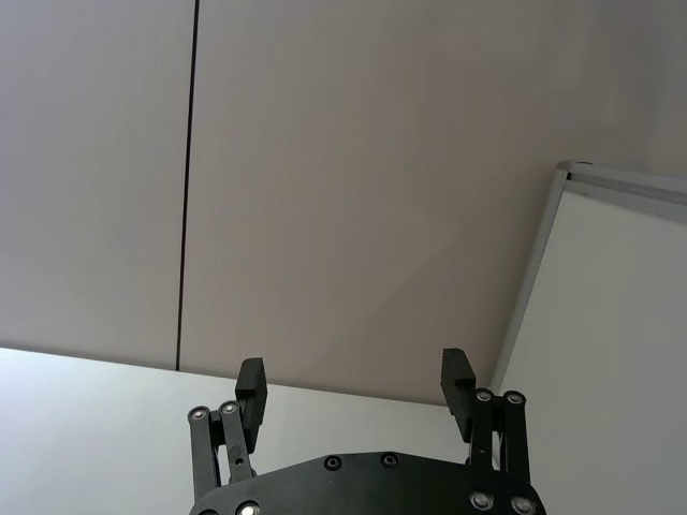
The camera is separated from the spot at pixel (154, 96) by 47.2 cm.
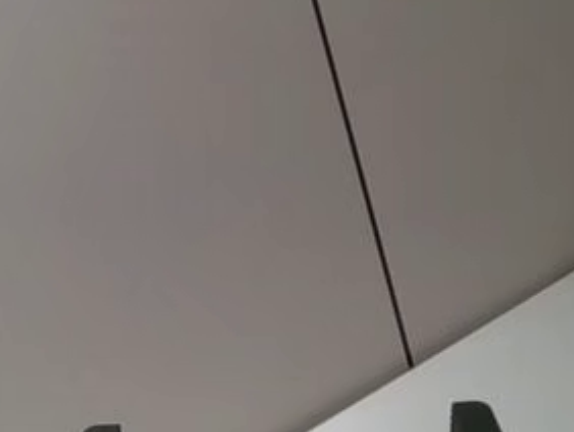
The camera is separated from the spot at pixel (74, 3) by 45.0 cm.
